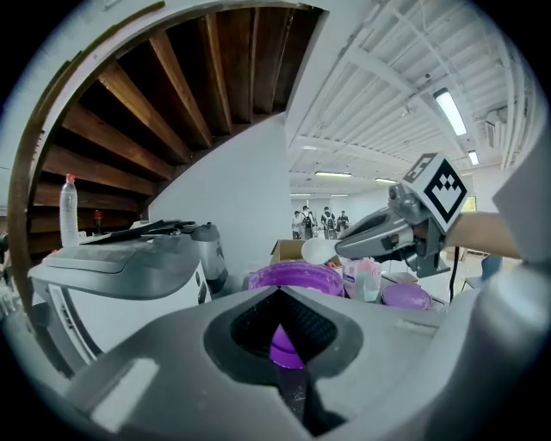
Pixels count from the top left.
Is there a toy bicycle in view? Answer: No.
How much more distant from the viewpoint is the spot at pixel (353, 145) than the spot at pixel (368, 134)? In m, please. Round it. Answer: The camera's distance to the spot at pixel (353, 145) is greater than its distance to the spot at pixel (368, 134) by 0.4 m.
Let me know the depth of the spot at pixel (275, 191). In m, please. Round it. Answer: Along the camera's viewing axis, the spot at pixel (275, 191) is 1.5 m out.
